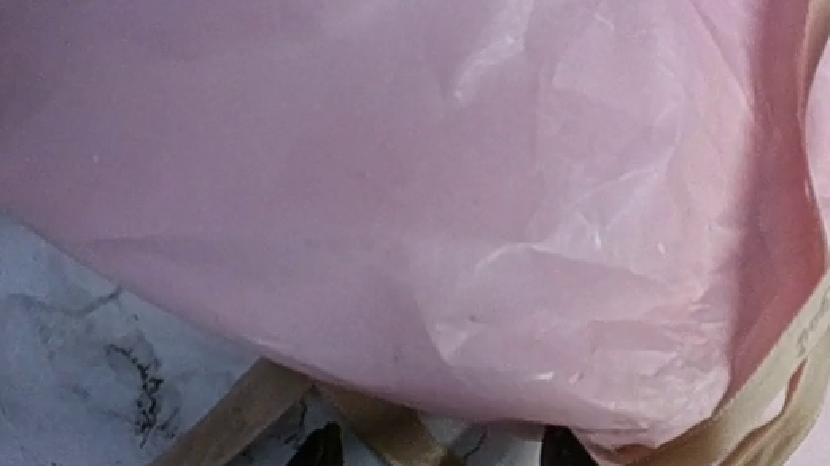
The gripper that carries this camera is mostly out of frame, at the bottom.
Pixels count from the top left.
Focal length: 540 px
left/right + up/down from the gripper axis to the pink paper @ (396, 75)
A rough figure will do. left: 1 centimeter / up: 7 centimeters
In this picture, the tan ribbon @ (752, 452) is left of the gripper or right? right
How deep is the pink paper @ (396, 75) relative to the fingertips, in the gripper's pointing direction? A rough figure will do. 2 centimeters
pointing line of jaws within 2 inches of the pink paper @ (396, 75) no
